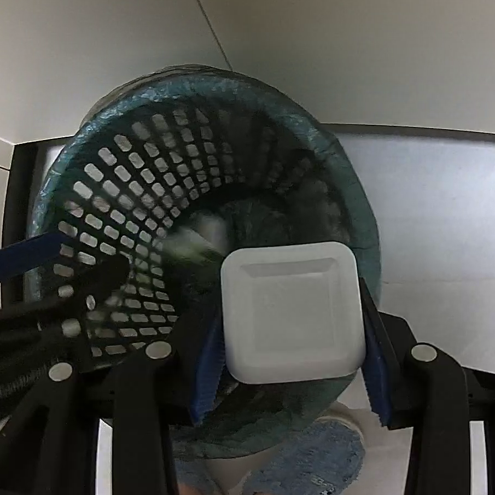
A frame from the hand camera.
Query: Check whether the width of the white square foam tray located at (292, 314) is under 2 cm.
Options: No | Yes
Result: No
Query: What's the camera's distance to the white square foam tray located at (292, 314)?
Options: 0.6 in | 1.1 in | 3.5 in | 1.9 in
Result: 3.5 in
